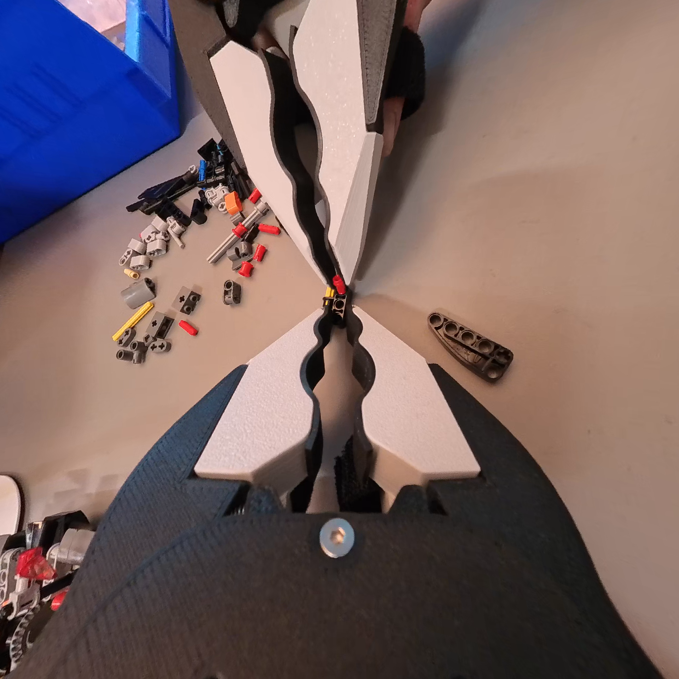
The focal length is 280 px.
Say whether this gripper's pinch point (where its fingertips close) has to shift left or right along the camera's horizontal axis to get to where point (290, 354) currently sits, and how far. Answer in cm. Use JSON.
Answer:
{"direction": "left", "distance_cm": 1.7}

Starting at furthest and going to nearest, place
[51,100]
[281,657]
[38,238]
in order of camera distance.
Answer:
[38,238] → [51,100] → [281,657]

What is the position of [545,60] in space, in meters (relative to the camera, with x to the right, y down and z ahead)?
(0.109, -0.148, 0.152)

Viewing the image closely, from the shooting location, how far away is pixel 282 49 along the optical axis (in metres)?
0.12

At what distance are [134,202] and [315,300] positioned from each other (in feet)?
0.68

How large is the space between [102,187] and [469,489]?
36.9 cm

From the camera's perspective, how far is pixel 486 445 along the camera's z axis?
69 mm

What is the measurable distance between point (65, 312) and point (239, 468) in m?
0.28

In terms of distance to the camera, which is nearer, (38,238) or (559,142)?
(559,142)

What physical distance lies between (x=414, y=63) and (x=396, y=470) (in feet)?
0.48

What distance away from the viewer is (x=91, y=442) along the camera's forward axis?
0.20 meters

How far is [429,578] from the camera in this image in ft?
0.14

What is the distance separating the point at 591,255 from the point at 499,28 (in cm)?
15.1

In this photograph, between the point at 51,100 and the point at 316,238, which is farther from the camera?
the point at 51,100

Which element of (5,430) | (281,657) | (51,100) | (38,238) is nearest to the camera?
(281,657)

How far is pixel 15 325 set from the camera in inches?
10.39

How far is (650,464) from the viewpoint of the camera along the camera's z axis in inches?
4.08

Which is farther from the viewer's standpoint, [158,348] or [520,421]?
[158,348]

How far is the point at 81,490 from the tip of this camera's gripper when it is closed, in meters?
0.21

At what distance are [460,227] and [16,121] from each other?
0.32 metres

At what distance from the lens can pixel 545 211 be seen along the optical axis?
0.14 metres

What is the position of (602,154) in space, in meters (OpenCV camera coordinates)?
(0.122, -0.086, 0.132)

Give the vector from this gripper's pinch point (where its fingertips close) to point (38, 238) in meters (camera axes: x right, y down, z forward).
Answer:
(-0.302, -0.085, 0.134)

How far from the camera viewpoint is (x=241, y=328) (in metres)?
0.18

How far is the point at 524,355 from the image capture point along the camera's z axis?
125 mm

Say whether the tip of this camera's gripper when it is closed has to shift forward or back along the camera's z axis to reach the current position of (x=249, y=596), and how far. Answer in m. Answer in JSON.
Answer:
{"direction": "back", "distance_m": 0.109}

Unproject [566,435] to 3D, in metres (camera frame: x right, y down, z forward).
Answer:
(0.090, 0.038, 0.114)
